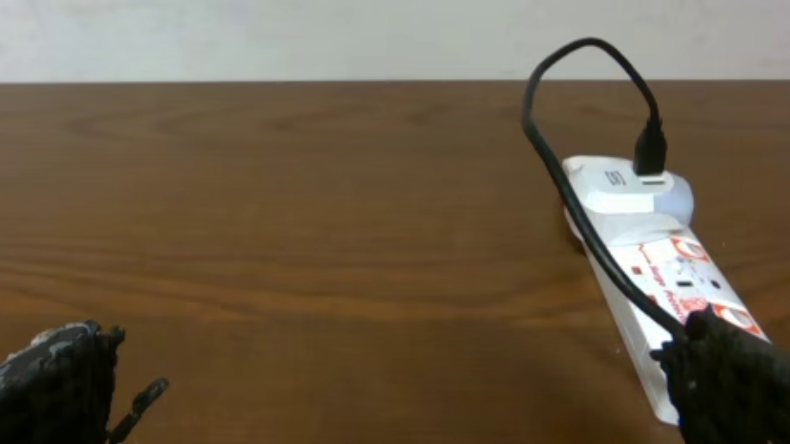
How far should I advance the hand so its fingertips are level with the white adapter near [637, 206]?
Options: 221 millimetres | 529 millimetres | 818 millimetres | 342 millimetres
221 millimetres
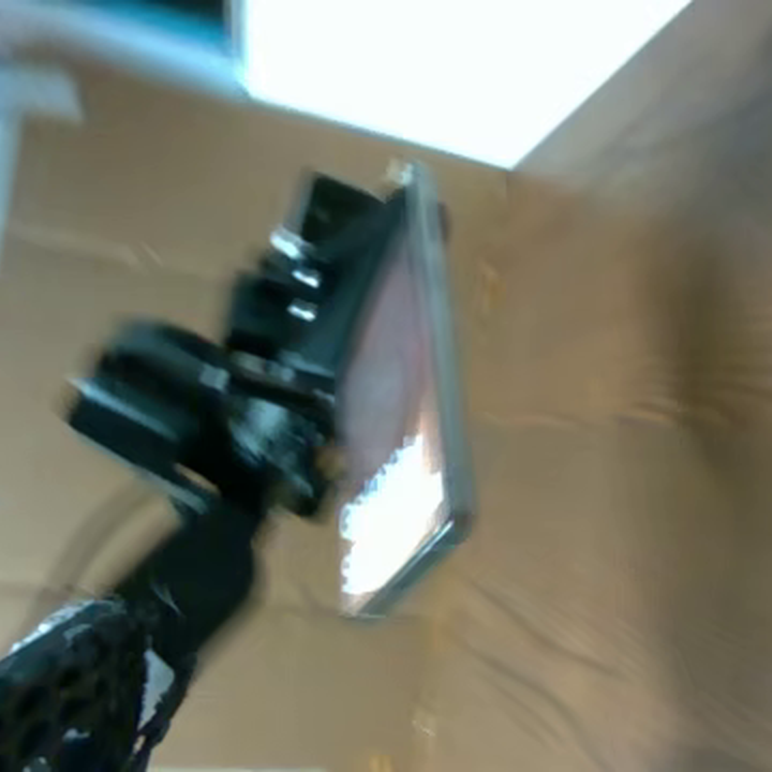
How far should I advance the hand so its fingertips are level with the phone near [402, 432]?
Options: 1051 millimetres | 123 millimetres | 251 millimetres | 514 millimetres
123 millimetres
